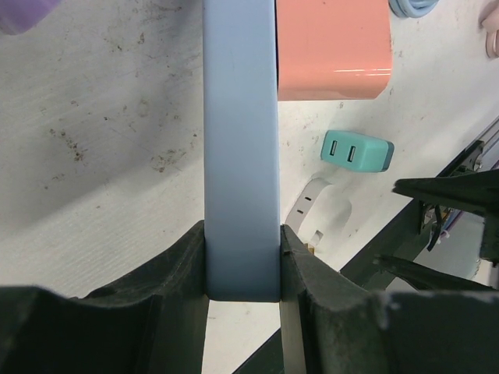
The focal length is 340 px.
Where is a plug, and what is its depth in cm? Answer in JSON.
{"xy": [359, 152], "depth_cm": 25.8}
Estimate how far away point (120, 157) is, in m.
0.174
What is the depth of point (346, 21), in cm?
11.9
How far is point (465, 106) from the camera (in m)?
0.467
